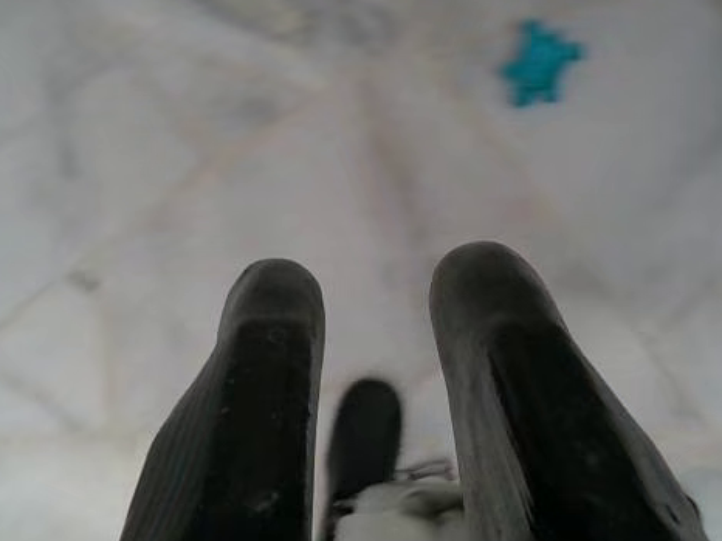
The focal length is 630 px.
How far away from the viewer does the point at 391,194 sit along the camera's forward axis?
0.651 m

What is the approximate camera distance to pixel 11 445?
62.7cm

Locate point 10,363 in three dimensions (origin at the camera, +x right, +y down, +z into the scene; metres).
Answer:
(-0.362, 0.096, 0.634)

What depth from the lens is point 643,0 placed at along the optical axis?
2.581ft

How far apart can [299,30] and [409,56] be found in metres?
0.122

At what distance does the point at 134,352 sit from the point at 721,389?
23.79 inches

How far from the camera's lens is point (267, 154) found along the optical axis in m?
0.651

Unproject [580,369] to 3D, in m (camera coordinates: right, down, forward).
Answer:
(0.026, 0.012, 0.074)

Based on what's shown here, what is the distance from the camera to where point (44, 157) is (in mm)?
664

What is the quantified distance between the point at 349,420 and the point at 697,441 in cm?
35.6

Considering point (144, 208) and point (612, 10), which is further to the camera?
point (612, 10)

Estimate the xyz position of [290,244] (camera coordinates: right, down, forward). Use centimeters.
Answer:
(-7.3, -2.7, 64.6)

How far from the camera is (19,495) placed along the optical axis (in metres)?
0.624

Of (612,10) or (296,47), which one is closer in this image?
(296,47)

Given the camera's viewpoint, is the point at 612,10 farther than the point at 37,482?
Yes

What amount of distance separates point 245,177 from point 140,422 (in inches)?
10.75

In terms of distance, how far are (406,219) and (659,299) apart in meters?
0.278

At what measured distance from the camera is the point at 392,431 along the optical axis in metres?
0.630

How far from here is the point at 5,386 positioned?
0.632 m

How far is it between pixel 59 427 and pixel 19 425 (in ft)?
0.136

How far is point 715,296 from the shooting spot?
2.201ft
